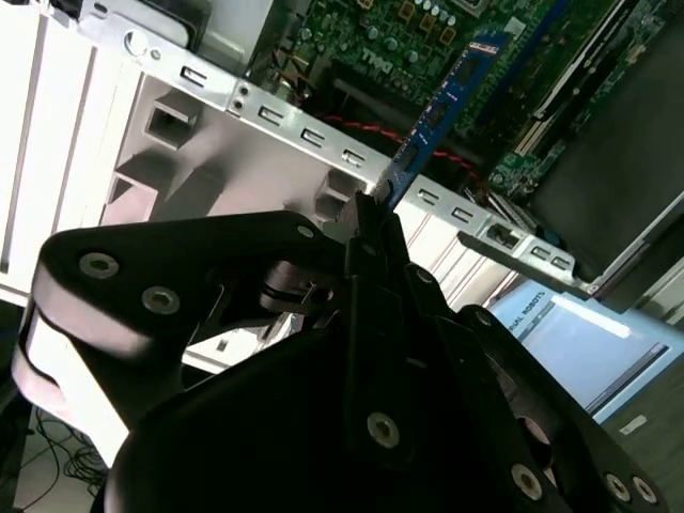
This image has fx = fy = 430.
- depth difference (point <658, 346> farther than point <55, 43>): 0.135m.
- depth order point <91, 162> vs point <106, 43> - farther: Point <91, 162>.
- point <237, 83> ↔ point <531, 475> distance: 0.185m.
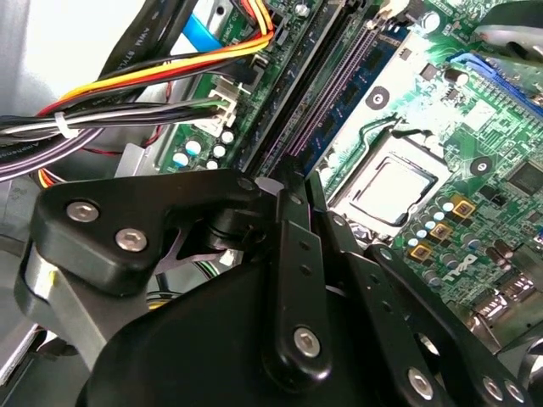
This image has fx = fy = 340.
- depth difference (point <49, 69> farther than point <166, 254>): 0.072m.
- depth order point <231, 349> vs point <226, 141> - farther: Point <226, 141>.
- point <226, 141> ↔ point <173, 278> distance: 0.122m.
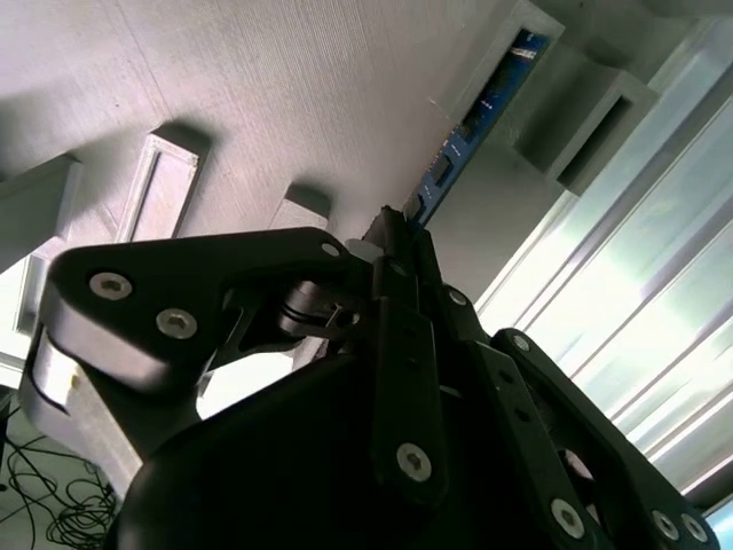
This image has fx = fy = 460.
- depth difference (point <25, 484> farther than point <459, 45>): 1.221m.
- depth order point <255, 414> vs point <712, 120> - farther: Point <712, 120>.
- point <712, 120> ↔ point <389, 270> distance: 0.135m.
